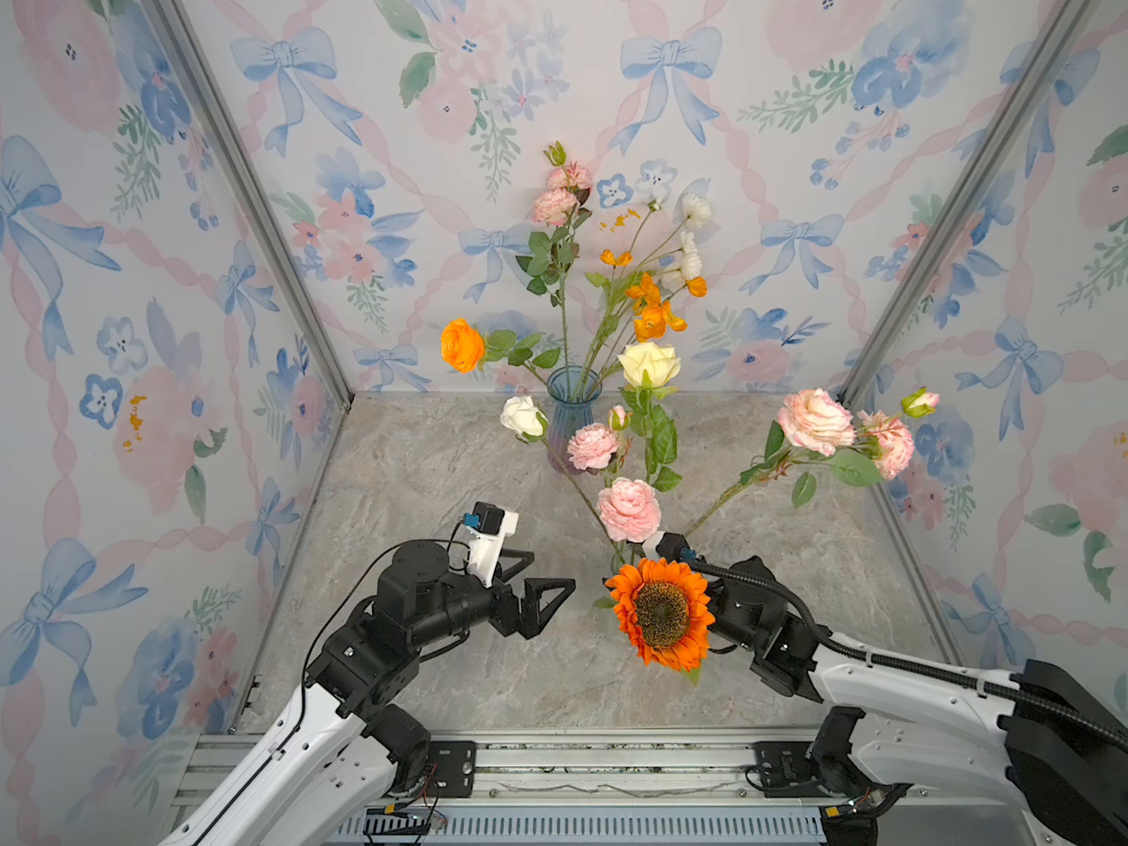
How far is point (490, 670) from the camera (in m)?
0.850
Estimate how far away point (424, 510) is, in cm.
104.1
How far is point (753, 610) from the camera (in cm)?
59.3
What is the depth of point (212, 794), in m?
0.442
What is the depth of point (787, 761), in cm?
76.0
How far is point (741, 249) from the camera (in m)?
0.998
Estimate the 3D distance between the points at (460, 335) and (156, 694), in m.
0.623
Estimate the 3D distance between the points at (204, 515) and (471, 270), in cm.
61.8
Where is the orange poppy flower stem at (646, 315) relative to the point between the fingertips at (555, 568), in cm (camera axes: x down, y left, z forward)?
-36.7, -14.0, 14.6
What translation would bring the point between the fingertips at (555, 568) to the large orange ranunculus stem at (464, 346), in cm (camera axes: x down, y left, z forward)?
-29.6, 12.6, 3.4
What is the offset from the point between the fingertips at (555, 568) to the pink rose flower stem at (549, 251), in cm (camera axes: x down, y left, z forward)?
-48.6, 1.5, 19.3
